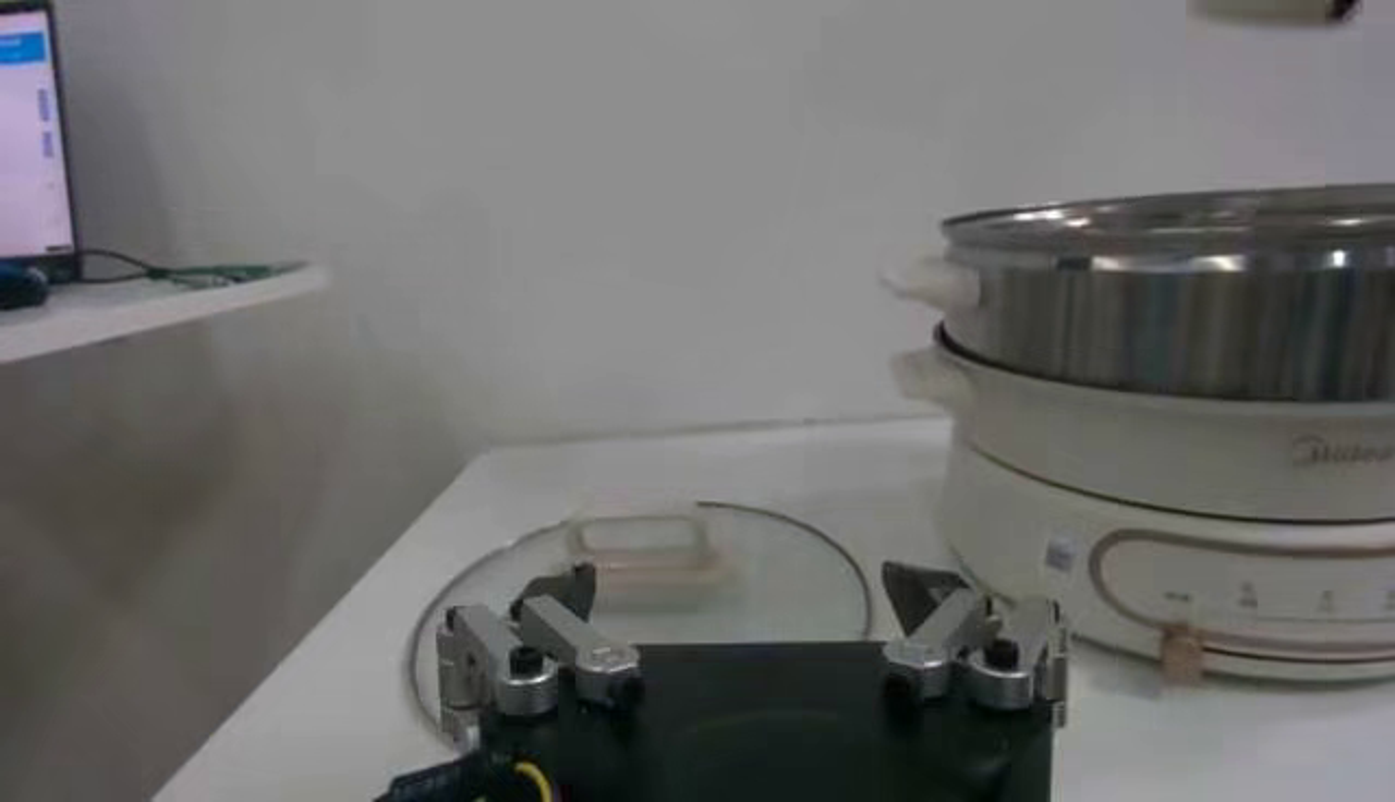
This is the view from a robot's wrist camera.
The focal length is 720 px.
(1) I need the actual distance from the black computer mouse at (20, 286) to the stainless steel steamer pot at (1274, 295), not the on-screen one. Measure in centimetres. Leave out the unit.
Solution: 71.2
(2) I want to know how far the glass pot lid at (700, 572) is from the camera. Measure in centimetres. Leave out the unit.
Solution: 44.1
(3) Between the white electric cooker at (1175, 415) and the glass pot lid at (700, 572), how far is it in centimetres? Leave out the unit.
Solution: 26.5
